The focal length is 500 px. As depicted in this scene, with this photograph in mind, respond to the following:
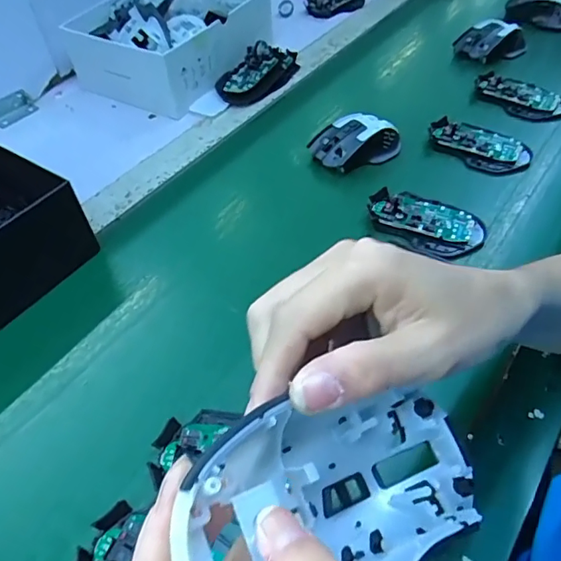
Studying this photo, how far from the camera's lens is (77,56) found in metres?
0.701

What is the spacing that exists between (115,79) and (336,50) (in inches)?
12.94

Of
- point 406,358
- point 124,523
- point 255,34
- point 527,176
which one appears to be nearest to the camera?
point 406,358

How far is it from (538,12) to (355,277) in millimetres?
777

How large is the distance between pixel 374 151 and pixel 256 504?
47.5 centimetres

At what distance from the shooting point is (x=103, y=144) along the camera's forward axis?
0.667 meters

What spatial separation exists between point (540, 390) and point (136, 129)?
56.9 centimetres

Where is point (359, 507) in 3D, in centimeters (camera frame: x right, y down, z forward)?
(3.0, 8.7, 19.0)

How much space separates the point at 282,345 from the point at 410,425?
0.065 metres

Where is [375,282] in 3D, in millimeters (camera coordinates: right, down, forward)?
(35, 1, 182)

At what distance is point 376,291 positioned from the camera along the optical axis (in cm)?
18.3

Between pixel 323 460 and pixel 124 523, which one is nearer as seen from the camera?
pixel 323 460

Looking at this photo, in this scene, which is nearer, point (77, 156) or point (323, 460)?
point (323, 460)

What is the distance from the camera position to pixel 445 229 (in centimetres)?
49.1

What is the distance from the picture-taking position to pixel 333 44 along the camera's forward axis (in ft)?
2.564

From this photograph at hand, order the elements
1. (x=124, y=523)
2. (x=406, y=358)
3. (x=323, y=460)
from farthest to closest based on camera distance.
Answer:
(x=124, y=523), (x=323, y=460), (x=406, y=358)

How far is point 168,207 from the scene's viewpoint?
55.2 cm

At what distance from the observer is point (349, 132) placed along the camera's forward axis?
560mm

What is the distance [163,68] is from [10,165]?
0.235m

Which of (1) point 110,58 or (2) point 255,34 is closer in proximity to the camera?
(1) point 110,58

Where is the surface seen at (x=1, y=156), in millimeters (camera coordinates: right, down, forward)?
(-274, -122, 491)

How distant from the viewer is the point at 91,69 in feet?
2.302

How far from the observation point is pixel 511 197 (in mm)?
528
